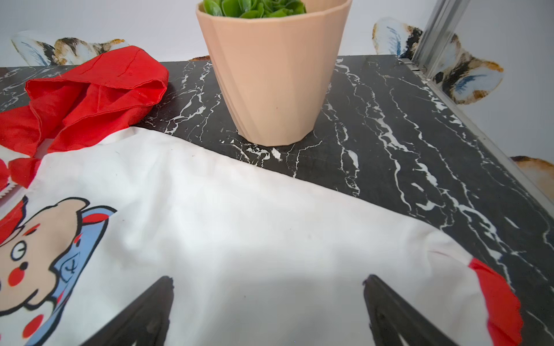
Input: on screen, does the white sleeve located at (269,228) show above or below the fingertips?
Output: Above.
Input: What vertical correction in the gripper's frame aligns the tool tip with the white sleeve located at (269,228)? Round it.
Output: Down: 0.02 meters.
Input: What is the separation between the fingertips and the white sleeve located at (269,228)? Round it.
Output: About 0.07 meters.
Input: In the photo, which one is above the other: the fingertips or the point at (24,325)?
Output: The fingertips.
